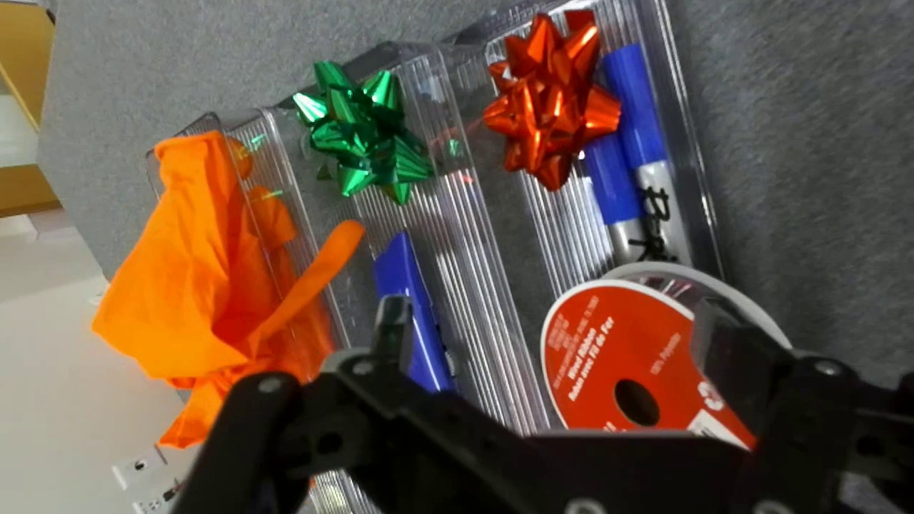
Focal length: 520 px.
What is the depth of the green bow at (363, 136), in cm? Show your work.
True size ~ 6.0 cm
Opposite edges: (333, 62), (388, 195)
Size in the image = sqrt((388 - 333)**2 + (195 - 62)**2) = 144 px
Depth = focal length * true size / size in the image = 520 * 6.0 / 144 = 21.7 cm
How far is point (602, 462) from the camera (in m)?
0.090
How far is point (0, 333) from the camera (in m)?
1.381
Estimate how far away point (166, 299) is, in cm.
21.0
